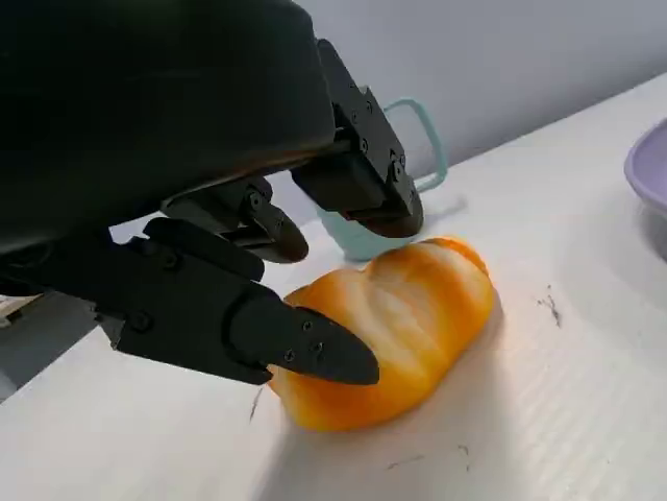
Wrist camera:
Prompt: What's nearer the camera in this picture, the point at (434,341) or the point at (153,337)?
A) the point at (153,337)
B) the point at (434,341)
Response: A

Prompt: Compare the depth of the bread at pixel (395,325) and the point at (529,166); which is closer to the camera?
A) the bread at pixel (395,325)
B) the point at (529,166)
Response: A

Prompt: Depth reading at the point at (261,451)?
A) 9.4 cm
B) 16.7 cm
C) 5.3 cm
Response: B

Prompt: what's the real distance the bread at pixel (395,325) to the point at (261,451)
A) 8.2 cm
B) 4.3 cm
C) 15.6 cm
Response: A

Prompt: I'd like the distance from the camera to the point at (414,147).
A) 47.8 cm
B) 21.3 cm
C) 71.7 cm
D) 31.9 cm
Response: A

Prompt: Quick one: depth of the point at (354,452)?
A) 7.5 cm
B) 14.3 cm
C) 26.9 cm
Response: B

